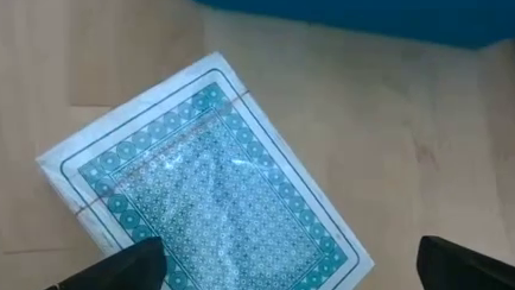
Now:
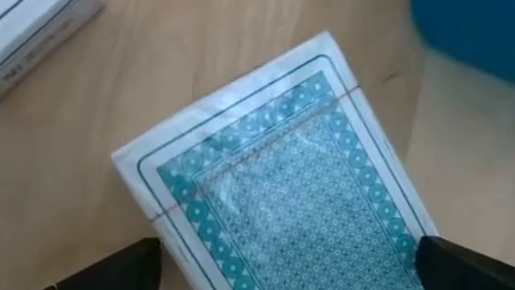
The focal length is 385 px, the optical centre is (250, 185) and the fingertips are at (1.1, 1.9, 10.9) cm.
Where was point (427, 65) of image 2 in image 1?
[206, 19]
